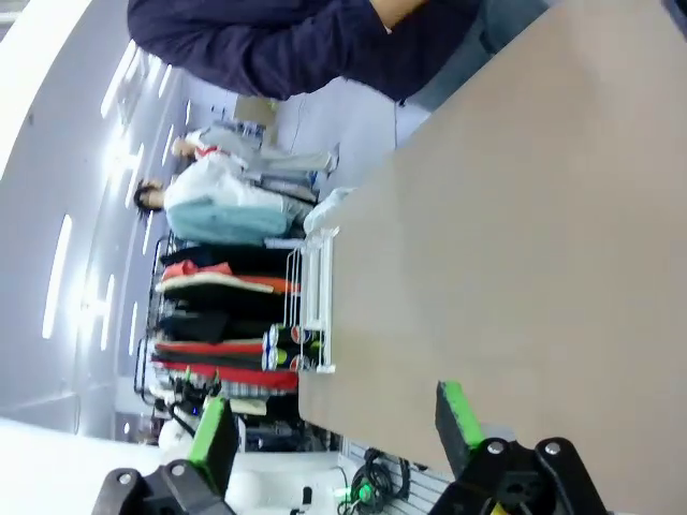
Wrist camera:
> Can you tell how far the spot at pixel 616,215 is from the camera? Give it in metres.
The depth is 0.357 m.
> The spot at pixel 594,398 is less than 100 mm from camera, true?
no
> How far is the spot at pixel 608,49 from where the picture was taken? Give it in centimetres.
Approximately 34.5 cm.
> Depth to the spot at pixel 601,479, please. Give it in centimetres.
Maybe 31.3 cm.
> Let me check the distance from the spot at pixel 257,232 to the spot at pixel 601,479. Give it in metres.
About 1.658 m.
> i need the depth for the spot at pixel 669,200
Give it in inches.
Approximately 11.0 in.
